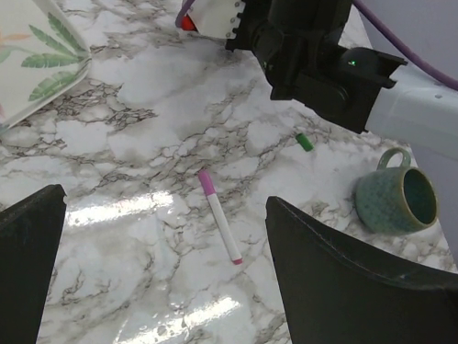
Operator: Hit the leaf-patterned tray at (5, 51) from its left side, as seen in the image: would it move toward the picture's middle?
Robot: yes
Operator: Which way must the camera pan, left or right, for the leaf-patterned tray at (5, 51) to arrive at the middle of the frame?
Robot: left
